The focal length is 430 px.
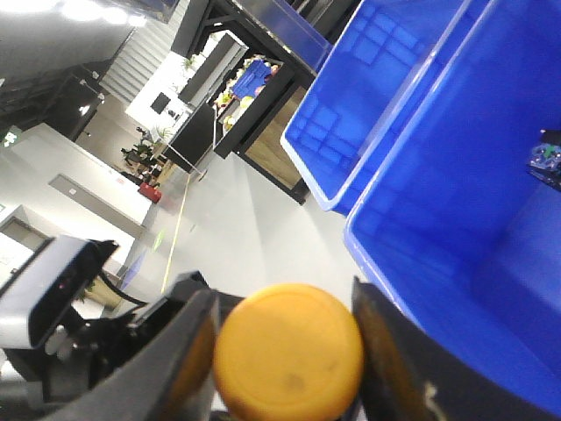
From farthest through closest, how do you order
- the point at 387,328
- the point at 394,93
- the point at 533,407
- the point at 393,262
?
the point at 394,93
the point at 393,262
the point at 387,328
the point at 533,407

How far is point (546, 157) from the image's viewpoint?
1.274 feet

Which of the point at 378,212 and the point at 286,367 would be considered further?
the point at 378,212

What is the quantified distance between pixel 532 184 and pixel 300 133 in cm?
47.2

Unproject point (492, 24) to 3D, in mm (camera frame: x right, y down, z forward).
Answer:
(195, -160, 396)

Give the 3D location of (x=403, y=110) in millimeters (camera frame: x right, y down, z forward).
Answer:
(134, -95, 461)

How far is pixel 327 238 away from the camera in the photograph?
2.391 metres

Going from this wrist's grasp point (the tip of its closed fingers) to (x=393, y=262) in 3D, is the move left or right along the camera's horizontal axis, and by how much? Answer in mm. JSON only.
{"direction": "right", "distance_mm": 101}

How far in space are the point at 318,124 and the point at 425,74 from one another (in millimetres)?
403

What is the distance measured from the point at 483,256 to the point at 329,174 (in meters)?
0.301

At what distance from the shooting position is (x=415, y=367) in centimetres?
7.5

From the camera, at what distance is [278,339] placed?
105mm

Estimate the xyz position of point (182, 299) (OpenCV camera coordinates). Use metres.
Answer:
(-0.063, 0.066, 0.288)

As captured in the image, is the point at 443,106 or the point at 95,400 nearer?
the point at 95,400

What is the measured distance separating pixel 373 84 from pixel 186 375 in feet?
2.673

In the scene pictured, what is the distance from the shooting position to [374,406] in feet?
0.320

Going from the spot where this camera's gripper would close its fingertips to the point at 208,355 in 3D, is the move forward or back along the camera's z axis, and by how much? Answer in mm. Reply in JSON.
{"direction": "back", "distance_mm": 18}

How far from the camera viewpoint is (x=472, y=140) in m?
0.431

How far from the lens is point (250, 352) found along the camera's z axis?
0.103 m

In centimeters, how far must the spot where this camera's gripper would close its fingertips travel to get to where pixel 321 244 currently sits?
231.3

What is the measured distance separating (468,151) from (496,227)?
0.094m

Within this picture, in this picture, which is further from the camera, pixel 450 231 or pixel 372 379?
pixel 450 231

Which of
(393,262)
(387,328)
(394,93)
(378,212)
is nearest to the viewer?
(387,328)

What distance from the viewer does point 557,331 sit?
0.368m

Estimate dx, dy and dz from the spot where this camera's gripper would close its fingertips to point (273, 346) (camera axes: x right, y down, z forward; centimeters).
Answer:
(-0.4, 0.3, -1.2)

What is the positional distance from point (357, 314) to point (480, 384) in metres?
0.041

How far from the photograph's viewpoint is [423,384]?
0.228ft
